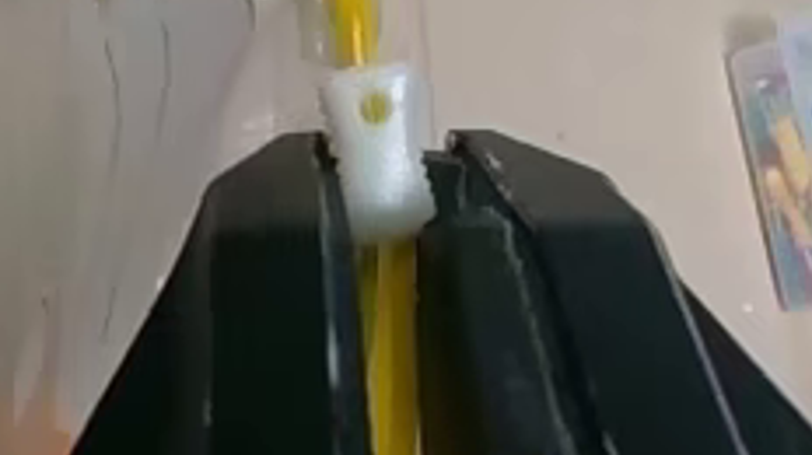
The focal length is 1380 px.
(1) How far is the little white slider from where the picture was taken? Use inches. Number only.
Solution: 3.4
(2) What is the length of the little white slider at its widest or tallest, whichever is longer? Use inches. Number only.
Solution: 0.5
